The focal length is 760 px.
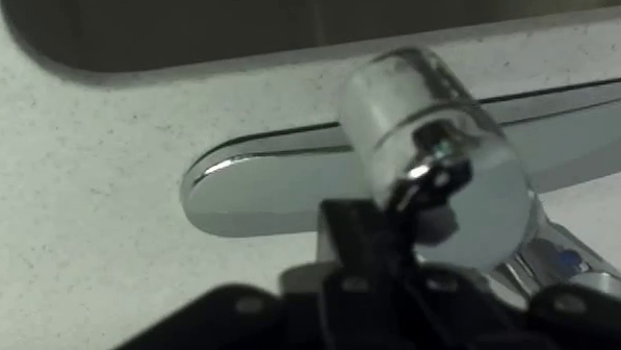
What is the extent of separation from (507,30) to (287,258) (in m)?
0.156

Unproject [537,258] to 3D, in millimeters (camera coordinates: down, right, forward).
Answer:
(31, 83, 300)

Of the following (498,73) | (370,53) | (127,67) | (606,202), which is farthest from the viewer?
(606,202)

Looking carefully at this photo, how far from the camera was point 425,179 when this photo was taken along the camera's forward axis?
154 mm

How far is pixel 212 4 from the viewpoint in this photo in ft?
1.126

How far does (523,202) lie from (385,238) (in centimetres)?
3.4

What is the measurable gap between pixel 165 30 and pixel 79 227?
0.096 meters

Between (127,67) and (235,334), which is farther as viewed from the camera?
(127,67)

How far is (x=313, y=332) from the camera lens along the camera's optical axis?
125 mm

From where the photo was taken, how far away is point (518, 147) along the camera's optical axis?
0.374m

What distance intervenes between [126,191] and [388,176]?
19.3 centimetres

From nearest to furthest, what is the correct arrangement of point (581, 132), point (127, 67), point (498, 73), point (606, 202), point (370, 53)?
point (127, 67), point (370, 53), point (498, 73), point (581, 132), point (606, 202)

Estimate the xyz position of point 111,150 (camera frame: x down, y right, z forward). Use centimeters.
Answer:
(-1.0, -8.2, 30.6)

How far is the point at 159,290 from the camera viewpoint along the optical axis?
15.20 inches

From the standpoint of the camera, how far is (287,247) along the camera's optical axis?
15.52 inches

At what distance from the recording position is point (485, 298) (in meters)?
0.130

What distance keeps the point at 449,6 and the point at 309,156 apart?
9.7 centimetres

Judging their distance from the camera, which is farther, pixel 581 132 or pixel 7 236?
pixel 581 132

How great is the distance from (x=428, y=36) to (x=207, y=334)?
24.0cm

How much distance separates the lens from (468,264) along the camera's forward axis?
0.557 feet

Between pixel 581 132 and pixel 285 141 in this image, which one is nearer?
pixel 285 141

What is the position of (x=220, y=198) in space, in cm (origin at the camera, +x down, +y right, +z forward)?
(1.0, -4.0, 33.6)

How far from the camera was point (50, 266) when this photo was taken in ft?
1.133
